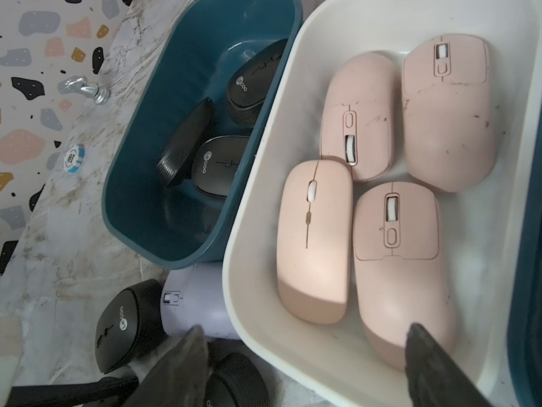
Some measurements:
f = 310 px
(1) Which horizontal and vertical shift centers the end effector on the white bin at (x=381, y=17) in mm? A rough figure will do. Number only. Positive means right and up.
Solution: +57, +80
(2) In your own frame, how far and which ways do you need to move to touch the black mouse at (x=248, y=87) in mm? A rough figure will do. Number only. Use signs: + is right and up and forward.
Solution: -58, +22, +233
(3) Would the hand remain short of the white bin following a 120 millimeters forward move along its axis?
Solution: Yep.
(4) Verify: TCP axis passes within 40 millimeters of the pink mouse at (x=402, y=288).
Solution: Nope.
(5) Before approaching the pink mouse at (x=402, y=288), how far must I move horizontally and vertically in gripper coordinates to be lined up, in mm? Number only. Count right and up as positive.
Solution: +55, -50
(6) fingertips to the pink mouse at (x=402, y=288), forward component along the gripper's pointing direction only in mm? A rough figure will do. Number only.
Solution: 69
